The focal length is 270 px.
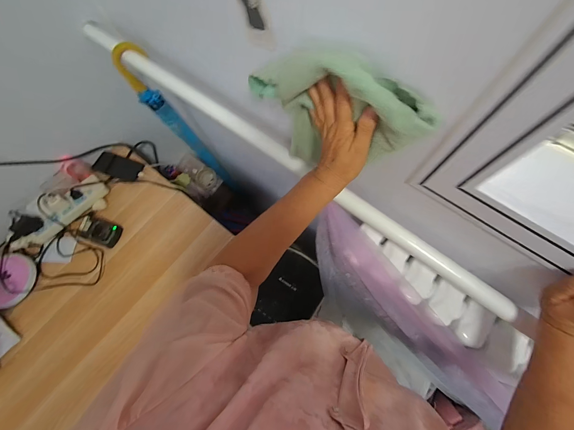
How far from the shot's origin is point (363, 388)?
293 mm

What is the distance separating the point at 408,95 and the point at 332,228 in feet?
1.005

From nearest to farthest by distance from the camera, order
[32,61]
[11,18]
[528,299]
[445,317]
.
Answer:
[528,299] < [445,317] < [11,18] < [32,61]

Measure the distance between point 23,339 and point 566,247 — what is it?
3.654ft

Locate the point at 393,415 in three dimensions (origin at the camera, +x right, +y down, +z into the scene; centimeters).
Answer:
(11.1, 20.8, 27.5)

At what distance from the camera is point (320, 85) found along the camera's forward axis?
0.337 m

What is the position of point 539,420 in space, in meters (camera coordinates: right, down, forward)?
(0.309, 0.251, 0.324)

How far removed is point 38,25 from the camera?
64.9cm

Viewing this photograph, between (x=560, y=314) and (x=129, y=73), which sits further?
(x=129, y=73)

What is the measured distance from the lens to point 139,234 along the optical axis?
77.9 cm

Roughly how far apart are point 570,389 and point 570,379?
0.037 feet

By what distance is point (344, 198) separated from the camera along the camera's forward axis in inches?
19.86

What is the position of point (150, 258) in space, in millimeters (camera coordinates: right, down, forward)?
(-389, 124, 756)

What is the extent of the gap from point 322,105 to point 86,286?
0.790 m

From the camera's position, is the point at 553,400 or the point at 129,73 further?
the point at 129,73

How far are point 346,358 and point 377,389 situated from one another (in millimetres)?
58

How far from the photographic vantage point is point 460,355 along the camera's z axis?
0.505 m

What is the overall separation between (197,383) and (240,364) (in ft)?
0.211

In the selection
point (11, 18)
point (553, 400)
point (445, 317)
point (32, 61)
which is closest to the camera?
point (553, 400)

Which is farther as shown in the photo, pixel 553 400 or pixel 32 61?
pixel 32 61

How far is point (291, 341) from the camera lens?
0.311 metres

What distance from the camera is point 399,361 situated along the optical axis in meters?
1.033

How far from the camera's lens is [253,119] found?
1.782 feet
